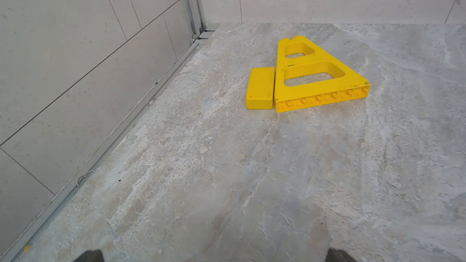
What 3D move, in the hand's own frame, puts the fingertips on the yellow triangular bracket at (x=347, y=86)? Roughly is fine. Travel 14 centimetres to the right, 1 centimetre up and 17 centimetres forward.
